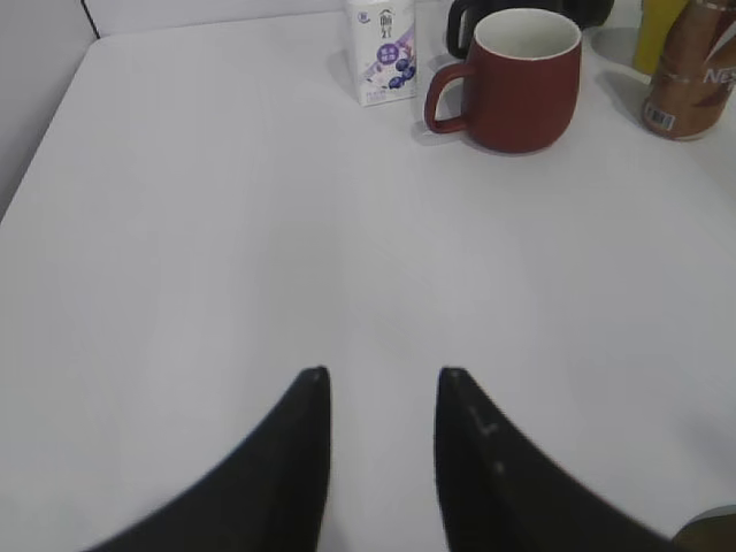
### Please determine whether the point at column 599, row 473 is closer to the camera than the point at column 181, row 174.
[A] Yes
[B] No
[A] Yes

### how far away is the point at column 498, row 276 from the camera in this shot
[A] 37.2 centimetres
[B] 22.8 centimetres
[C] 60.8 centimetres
[A] 37.2 centimetres

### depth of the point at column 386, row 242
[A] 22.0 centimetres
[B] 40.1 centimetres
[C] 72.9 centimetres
[B] 40.1 centimetres

